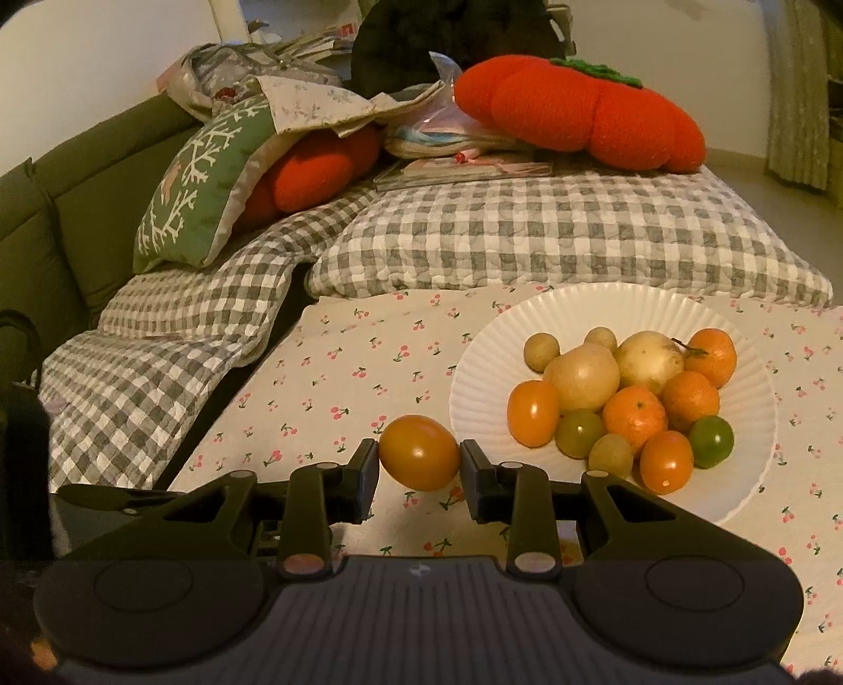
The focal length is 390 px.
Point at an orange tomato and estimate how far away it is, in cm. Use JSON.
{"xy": [419, 451], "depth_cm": 13.5}
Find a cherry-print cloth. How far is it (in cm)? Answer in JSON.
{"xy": [337, 379], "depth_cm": 34.3}
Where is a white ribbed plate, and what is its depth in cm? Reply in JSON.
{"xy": [737, 490], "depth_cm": 13.7}
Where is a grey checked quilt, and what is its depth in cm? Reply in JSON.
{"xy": [527, 238], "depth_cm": 35.6}
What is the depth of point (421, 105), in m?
0.530
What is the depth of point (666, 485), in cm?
15.7
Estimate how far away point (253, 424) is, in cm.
32.6
